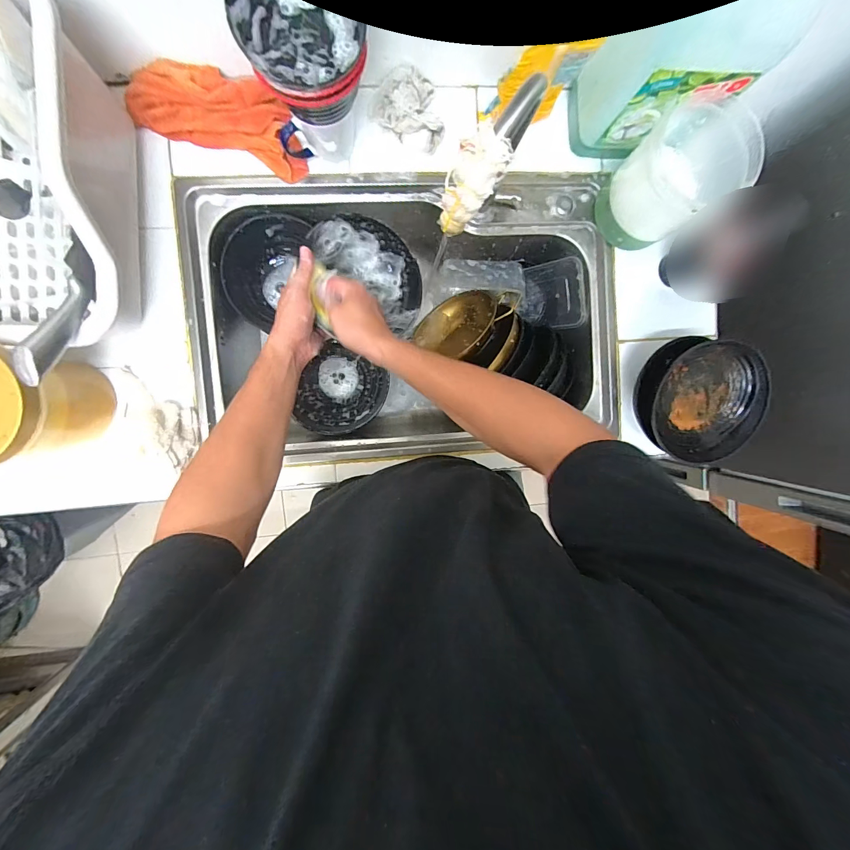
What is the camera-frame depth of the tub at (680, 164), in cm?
52.2
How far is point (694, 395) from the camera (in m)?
0.519
